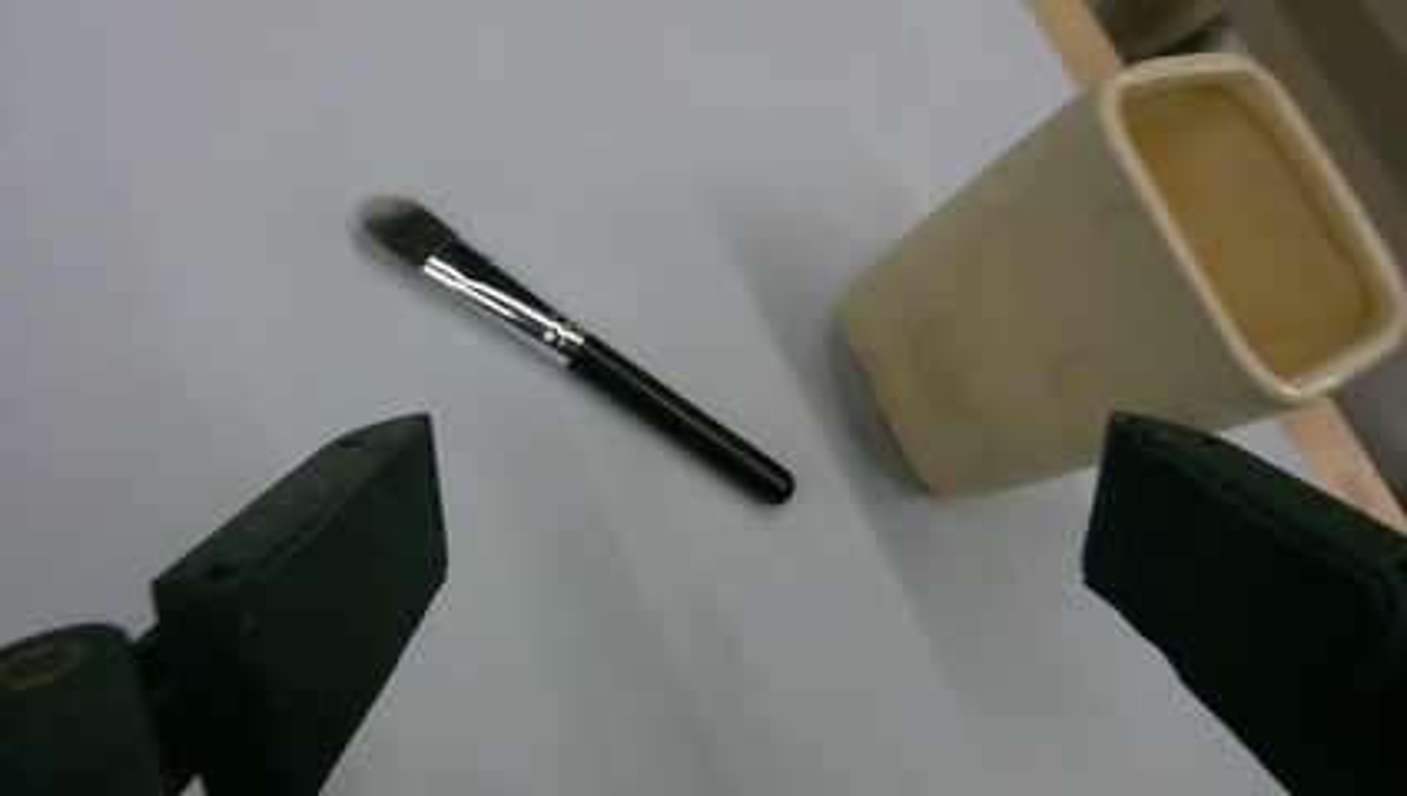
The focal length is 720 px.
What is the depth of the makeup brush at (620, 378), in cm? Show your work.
Real size ~ 14.0 cm
Edge pixels: (370, 203), (789, 496)
Apparent size = sqrt((789 - 370)**2 + (496 - 203)**2) = 511 px
Distance = focal length * real size / apparent size = 720 * 14.0 / 511 = 19.7 cm
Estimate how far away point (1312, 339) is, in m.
0.181
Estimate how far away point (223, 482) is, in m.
0.160
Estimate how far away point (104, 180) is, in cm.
17.2
